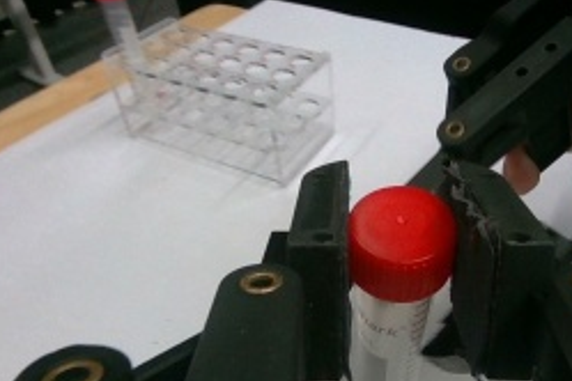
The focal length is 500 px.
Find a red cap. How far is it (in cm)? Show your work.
Location: (400, 219)
Endpoints: (403, 187), (403, 301)
Apparent size = 301 - 187 = 114 px
Real size ≈ 2.2 cm
Distance = focal length * real size / apparent size = 500 * 2.2 / 114 = 9.6 cm
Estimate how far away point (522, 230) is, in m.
0.075
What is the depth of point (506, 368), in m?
0.079
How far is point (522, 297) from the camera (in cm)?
7.4
